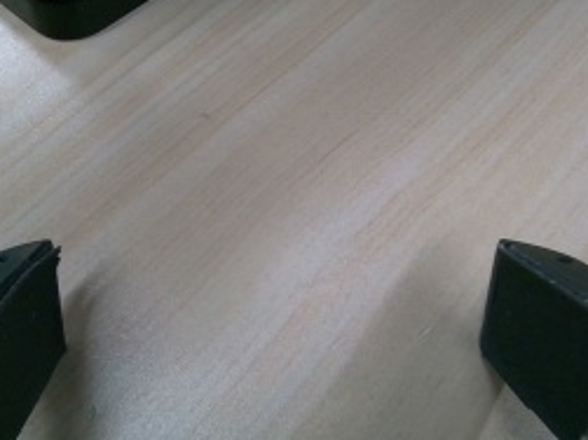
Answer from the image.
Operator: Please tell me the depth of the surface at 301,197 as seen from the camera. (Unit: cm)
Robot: Approx. 12.1 centimetres
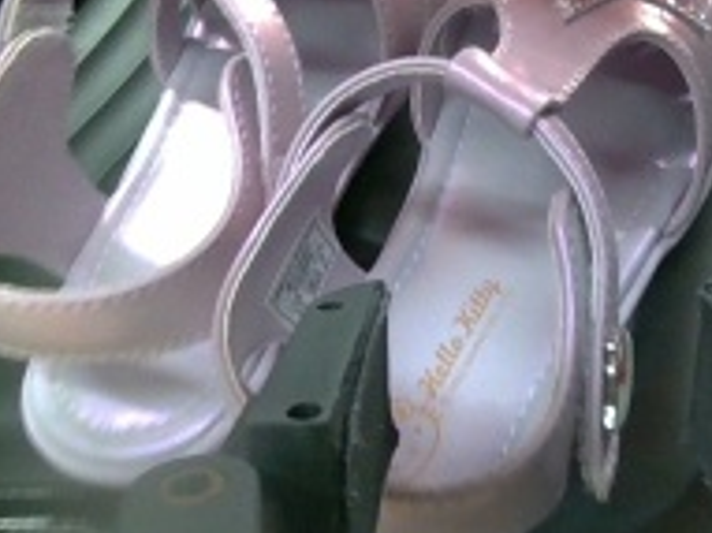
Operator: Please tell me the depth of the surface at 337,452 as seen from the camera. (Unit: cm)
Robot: Approx. 7.4 centimetres
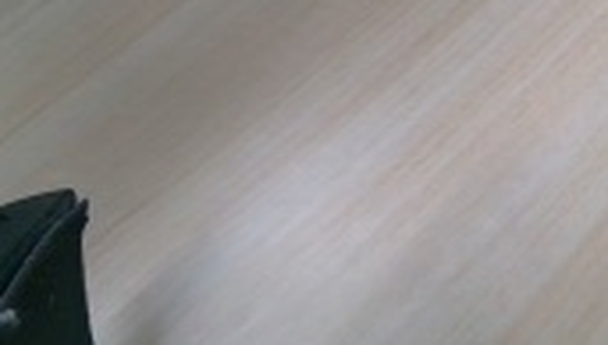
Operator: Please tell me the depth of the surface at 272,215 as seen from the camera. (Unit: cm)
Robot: Approx. 13.1 centimetres
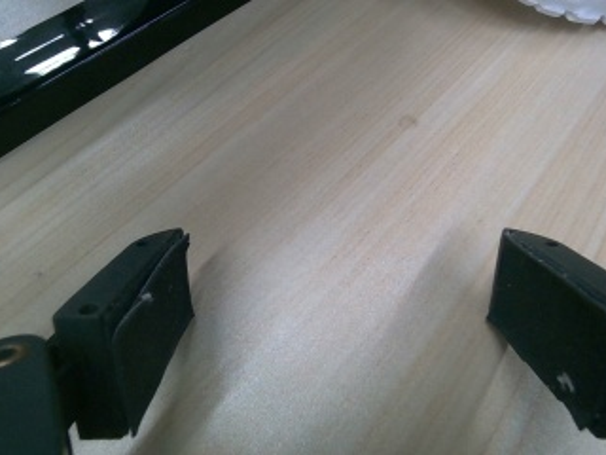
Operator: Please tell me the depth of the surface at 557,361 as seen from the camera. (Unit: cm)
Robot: Approx. 6.8 centimetres
